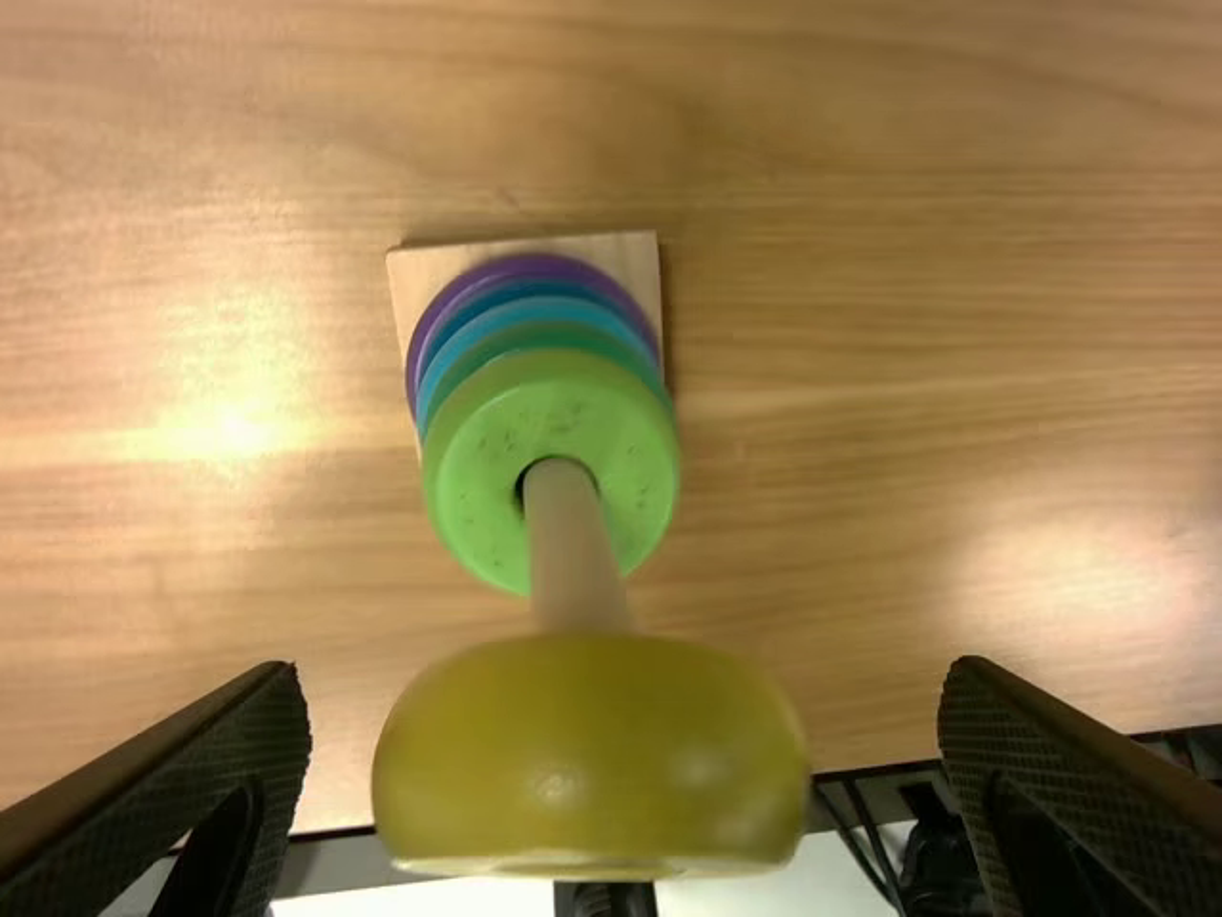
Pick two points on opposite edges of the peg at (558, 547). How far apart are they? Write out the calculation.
True size ~ 1.3 cm
Edges: (530, 550), (610, 543)
Size in pixels = sqrt((610 - 530)**2 + (550 - 543)**2) = 80 px
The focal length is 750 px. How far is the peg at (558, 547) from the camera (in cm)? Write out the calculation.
Depth = focal length * true size / size in pixels = 750 * 1.3 / 80 = 12.2 cm
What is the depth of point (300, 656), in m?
0.287
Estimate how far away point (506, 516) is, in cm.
14.9
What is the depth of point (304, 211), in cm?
23.3
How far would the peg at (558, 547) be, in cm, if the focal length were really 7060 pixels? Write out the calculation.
Depth = focal length * true size / size in pixels = 7060 * 1.3 / 80 = 114.7 cm
